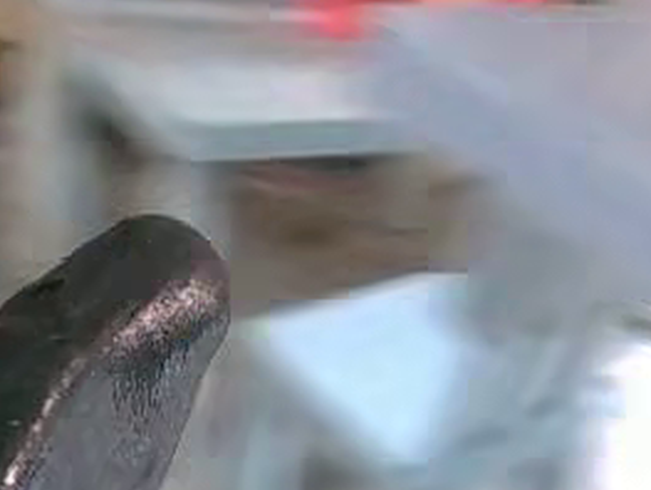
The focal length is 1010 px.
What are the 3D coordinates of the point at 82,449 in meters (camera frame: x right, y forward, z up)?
(-0.017, 0.072, -0.014)

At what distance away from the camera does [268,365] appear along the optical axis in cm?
101.9

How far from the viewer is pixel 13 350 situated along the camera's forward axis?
0.244 feet

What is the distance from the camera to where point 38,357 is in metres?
0.073

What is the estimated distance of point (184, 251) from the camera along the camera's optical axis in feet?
0.322

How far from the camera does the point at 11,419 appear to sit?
0.067m

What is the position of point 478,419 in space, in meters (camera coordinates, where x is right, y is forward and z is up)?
(0.137, 0.886, -0.155)

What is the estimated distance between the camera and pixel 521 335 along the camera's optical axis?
0.830 m

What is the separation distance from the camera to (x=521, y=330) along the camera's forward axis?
82.8 centimetres

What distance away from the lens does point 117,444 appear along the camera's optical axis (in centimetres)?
7.8

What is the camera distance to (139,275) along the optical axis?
0.089 meters
